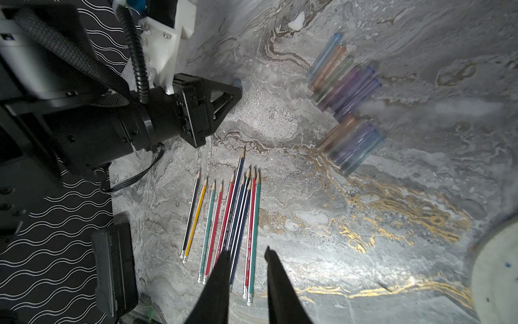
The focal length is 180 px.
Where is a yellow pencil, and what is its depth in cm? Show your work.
Position in the image: (200, 201)
Edges: (184, 263), (206, 177)
Span in pixels = sqrt((206 - 184)^2 + (263 - 177)^2) = 89 px
True span ≈ 18.1 cm
Depth = focal length * true span / span in pixels = 180 * 18.1 / 89 = 36.6 cm
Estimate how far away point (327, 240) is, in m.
0.200
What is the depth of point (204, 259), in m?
0.332
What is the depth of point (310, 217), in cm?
21.2
